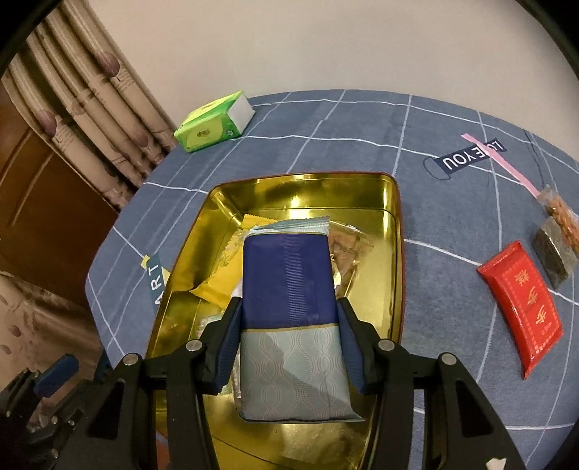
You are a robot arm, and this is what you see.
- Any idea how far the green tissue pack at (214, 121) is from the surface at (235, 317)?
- 0.35 m
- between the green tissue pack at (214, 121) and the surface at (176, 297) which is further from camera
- the green tissue pack at (214, 121)
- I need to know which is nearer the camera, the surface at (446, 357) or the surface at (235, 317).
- the surface at (446, 357)
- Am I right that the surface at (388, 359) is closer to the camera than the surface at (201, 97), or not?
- yes
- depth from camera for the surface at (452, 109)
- 0.23 m
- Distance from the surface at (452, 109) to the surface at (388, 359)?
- 0.39 m
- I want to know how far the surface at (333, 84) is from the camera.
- 0.34 m
